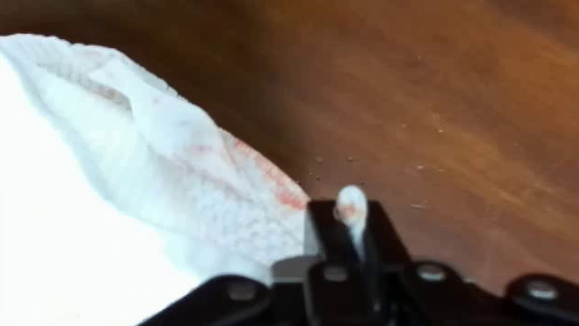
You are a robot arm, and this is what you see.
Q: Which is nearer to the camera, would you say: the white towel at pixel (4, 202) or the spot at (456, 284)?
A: Going with the spot at (456, 284).
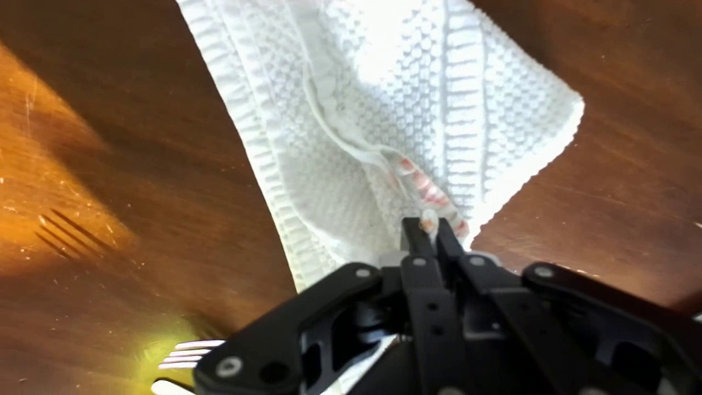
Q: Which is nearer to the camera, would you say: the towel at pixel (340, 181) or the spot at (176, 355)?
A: Going with the towel at pixel (340, 181).
